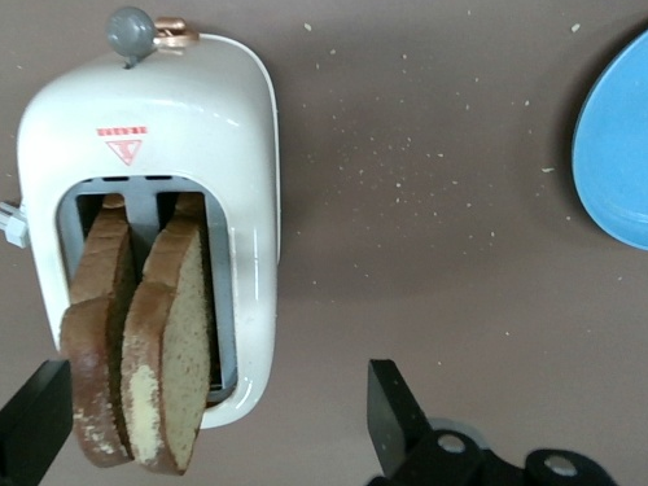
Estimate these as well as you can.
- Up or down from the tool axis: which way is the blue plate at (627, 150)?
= up
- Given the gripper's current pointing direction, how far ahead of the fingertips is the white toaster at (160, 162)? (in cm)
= 8.6
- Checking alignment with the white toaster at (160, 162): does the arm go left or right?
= left
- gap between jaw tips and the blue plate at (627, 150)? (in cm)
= 38.8
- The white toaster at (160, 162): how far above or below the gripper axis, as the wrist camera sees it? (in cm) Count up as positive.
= +6.4
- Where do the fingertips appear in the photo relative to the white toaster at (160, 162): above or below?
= below
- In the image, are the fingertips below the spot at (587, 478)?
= no
